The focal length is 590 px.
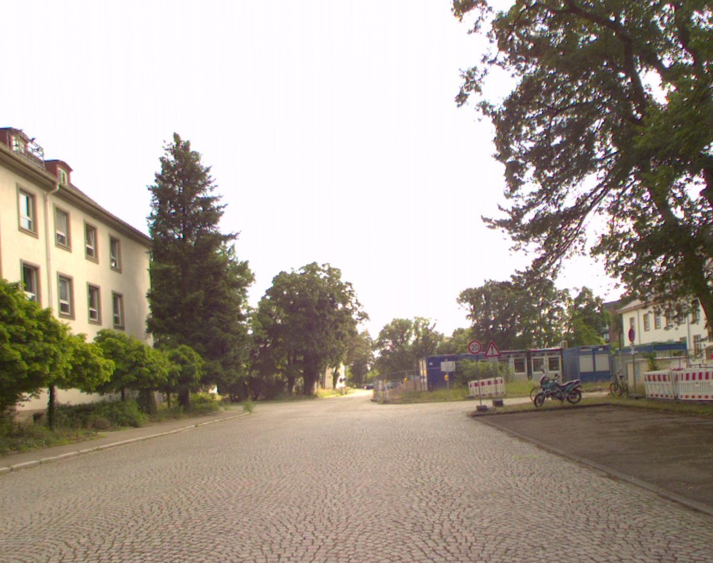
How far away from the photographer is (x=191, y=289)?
126ft

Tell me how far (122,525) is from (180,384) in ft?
90.5

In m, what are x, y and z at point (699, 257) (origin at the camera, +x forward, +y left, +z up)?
(22.54, -12.99, 0.81)

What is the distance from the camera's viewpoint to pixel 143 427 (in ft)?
87.8

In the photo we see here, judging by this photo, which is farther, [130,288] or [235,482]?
[130,288]

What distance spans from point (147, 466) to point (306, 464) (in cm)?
348

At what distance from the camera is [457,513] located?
247 inches

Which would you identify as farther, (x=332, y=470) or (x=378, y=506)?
(x=332, y=470)

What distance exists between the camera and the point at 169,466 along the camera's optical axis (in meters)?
11.4

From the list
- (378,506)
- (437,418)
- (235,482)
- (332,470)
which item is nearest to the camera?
(378,506)

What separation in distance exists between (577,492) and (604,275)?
22.5 meters

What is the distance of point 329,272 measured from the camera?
3020 inches

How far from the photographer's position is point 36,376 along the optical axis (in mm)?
16144

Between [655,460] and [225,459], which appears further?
[225,459]

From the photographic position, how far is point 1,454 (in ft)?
51.4

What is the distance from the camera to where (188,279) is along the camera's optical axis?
3815 centimetres

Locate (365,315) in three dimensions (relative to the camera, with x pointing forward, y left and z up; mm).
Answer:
(78388, -1236, -4612)

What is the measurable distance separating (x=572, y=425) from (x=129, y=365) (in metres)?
19.6

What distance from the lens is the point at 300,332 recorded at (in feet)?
236

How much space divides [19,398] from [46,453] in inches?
89.0

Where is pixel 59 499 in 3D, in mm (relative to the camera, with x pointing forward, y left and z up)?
(8325, 4403, -3168)

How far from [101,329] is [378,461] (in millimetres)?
27389

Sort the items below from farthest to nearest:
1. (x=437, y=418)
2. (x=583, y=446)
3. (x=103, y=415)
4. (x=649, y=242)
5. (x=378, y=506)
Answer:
(x=103, y=415)
(x=437, y=418)
(x=649, y=242)
(x=583, y=446)
(x=378, y=506)
